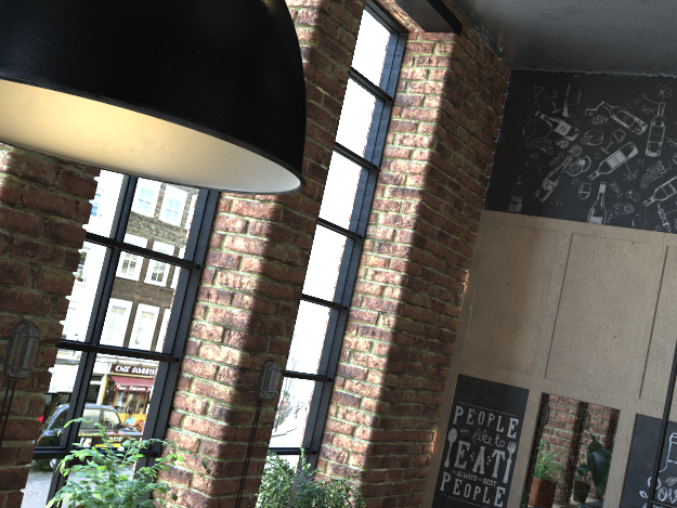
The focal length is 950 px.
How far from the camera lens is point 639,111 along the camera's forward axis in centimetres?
489

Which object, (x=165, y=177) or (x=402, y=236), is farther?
(x=402, y=236)

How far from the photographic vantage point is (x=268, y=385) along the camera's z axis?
11.1 ft

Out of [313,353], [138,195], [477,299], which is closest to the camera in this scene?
[138,195]

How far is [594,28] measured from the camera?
4.44 m

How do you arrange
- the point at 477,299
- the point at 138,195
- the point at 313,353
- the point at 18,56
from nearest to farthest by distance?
the point at 18,56
the point at 138,195
the point at 313,353
the point at 477,299

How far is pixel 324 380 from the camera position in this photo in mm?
4414

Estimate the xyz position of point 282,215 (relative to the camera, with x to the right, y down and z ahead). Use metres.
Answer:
(-0.20, -0.14, 3.40)

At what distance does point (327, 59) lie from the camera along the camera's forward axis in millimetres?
3507

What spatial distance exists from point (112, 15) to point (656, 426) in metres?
4.20

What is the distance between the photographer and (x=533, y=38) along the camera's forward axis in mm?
4722

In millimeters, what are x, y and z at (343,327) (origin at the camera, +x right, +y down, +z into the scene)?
(24, 345, 4491)

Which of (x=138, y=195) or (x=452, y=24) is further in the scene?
(x=452, y=24)

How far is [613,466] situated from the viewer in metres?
4.63

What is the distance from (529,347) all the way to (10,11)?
429cm

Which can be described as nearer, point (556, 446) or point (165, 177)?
point (165, 177)

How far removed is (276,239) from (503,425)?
2065mm

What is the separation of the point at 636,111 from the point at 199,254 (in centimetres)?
258

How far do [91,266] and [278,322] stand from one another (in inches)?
30.6

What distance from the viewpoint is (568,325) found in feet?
15.9

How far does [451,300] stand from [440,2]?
1.52m

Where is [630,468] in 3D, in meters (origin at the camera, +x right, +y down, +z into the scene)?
(1.37, 1.01, 4.60)

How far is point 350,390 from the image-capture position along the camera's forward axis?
14.6 ft
